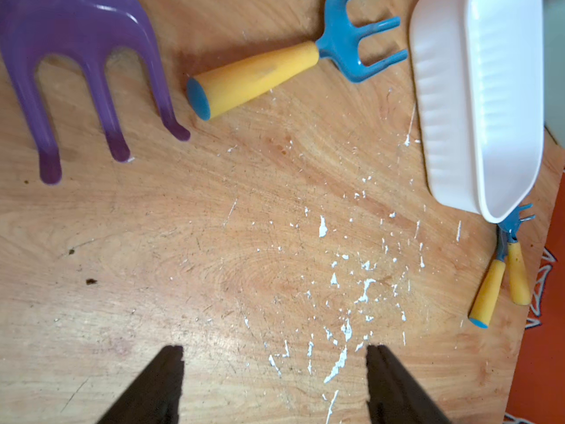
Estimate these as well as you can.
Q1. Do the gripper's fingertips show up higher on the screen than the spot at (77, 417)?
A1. Yes.

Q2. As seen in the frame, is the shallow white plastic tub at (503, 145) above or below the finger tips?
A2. In the frame, the shallow white plastic tub at (503, 145) is above the finger tips.

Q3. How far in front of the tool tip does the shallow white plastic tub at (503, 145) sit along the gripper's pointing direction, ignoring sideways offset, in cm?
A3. Along the tool axis, the shallow white plastic tub at (503, 145) sits beyond the tool tip by 31.0 centimeters.

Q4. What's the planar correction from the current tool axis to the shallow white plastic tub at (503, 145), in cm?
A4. The in-plane displacement from the gripper axis to the shallow white plastic tub at (503, 145) amounts to 30.5 centimeters right and 3.8 centimeters down.

